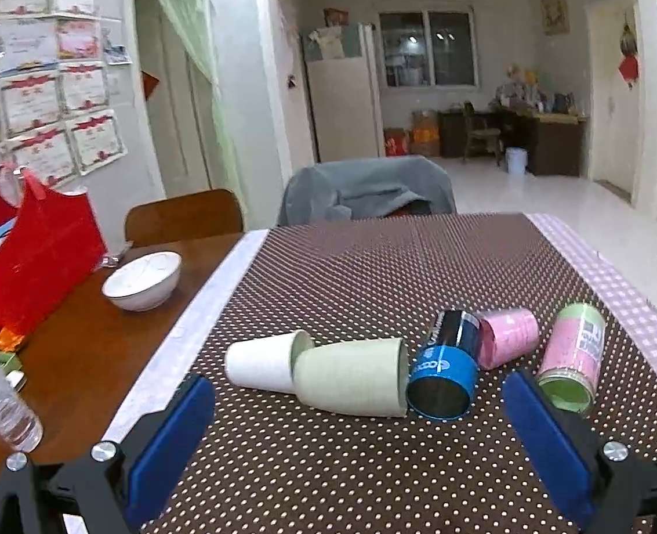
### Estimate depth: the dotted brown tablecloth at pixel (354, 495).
26.0 cm

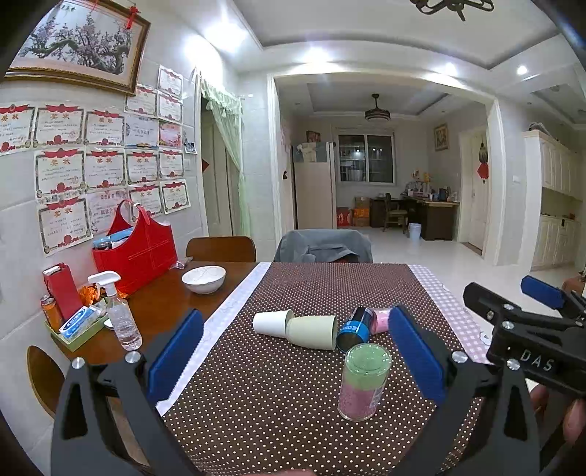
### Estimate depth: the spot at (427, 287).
68.0 cm

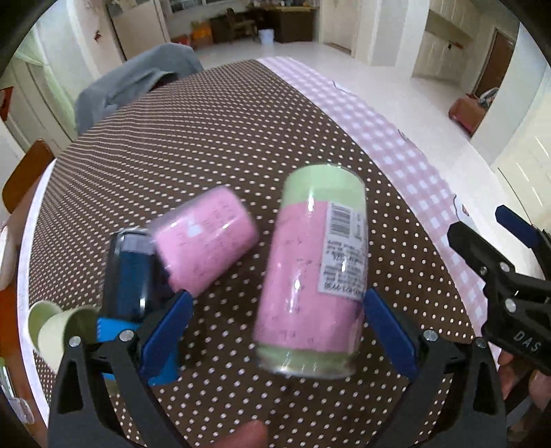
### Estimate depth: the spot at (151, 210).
19.3 cm

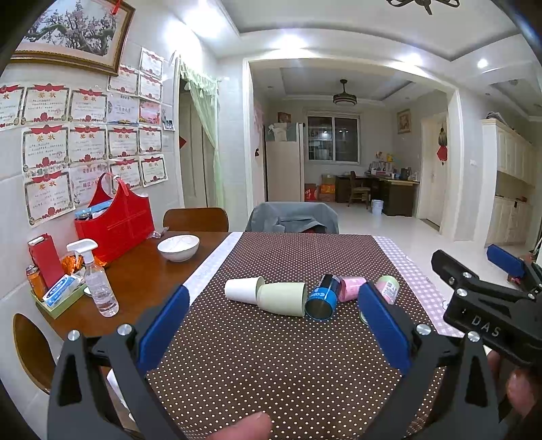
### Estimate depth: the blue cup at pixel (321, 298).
40.9 cm

